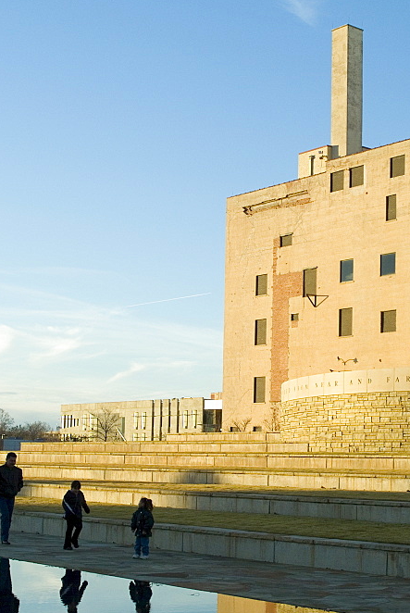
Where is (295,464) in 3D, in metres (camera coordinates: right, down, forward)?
(2.70, 4.69, 26.65)

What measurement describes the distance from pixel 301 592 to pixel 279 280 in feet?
138

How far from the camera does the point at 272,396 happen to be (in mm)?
51856

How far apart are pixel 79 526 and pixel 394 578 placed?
19.9 ft

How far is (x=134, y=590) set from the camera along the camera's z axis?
1123 cm

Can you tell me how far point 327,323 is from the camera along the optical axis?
162ft

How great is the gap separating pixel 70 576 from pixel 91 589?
1.32 meters

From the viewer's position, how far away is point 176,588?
11367 millimetres

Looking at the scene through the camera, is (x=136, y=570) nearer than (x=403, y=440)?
Yes

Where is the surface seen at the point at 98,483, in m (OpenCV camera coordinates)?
(-2.88, 4.79, 24.37)

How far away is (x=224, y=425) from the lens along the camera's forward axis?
180ft

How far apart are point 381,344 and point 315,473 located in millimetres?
23517

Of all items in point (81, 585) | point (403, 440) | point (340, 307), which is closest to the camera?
point (81, 585)

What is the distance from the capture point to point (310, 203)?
51.8m

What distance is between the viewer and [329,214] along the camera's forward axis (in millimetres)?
50543

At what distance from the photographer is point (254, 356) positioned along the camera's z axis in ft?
176

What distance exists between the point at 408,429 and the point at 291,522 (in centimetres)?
1636

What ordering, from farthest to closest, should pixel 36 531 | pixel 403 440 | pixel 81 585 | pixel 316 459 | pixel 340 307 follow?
pixel 340 307
pixel 403 440
pixel 316 459
pixel 36 531
pixel 81 585

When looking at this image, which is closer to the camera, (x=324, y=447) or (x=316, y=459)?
(x=316, y=459)

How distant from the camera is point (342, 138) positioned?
180 ft

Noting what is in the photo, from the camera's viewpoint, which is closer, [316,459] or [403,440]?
[316,459]

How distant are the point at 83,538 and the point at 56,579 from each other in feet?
18.6

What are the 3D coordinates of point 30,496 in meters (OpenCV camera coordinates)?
(-4.75, 5.16, 24.53)
